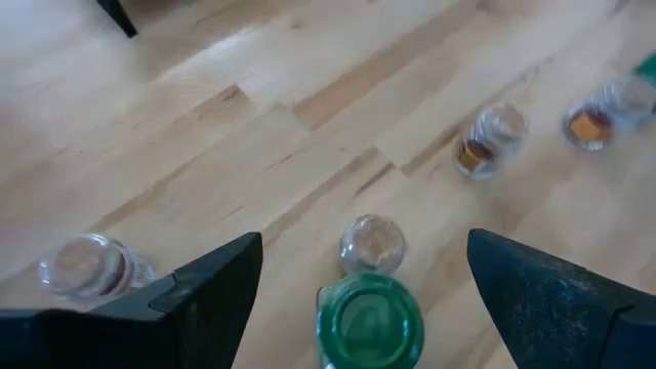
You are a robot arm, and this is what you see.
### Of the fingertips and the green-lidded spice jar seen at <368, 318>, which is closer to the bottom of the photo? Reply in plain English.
The green-lidded spice jar seen at <368, 318> is closer to the bottom edge than the fingertips.

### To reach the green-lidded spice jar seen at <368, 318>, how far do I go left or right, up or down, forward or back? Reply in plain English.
You'd move 0.006 m to the right, 0.044 m down and 0.015 m forward.

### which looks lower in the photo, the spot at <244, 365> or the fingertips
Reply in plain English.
In the photo, the spot at <244, 365> appears lower than the fingertips.

